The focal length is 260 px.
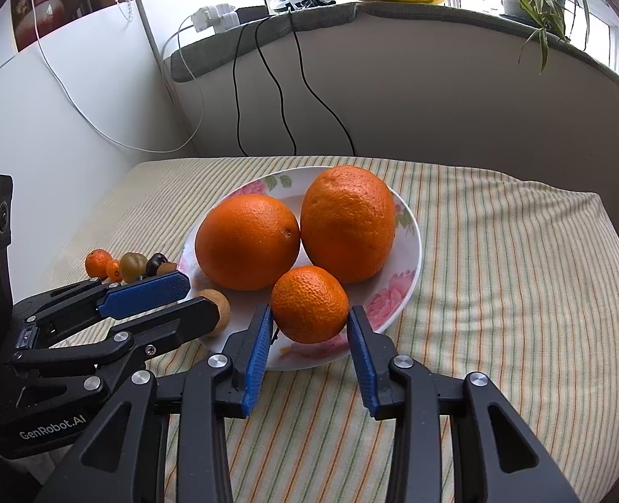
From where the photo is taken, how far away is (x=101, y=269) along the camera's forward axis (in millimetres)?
234

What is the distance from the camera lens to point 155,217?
0.982ft

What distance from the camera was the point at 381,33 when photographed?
0.27 meters

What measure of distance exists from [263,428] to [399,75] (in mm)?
458

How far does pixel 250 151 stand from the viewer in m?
0.53

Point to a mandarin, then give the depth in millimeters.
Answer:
(308, 304), 108 millimeters

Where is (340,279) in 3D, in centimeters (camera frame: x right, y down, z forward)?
(1.8, 1.7, 15.4)

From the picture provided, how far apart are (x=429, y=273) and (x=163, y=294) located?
0.599ft

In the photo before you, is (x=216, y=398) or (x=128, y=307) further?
(x=128, y=307)

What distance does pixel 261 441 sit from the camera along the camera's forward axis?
0.12 metres

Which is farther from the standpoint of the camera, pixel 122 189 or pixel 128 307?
pixel 122 189

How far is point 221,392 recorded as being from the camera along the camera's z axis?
0.07m

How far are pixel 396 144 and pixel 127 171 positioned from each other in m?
0.56

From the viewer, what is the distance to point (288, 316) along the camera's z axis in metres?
0.11

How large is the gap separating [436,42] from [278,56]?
0.848ft

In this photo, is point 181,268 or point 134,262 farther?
point 134,262

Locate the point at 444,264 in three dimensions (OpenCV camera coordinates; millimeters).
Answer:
(103, 11, 180)

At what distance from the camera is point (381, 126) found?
1.327ft
